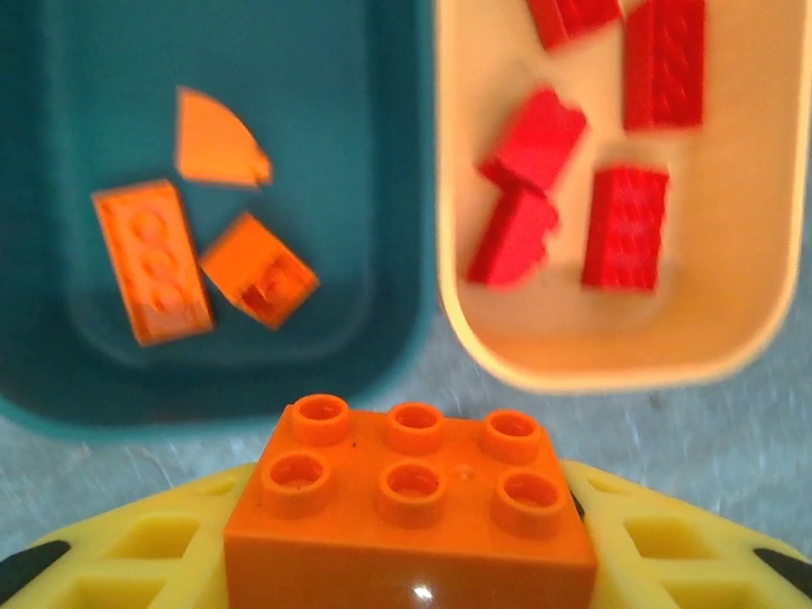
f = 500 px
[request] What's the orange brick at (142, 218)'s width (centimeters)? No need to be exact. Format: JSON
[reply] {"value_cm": 3}
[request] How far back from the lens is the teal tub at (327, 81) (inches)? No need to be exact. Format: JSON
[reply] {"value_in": 9}
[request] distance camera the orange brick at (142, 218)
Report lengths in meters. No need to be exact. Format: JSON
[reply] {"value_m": 0.21}
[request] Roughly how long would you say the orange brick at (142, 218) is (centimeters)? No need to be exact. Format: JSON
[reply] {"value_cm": 7}
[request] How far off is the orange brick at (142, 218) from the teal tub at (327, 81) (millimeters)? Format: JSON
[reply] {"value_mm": 104}
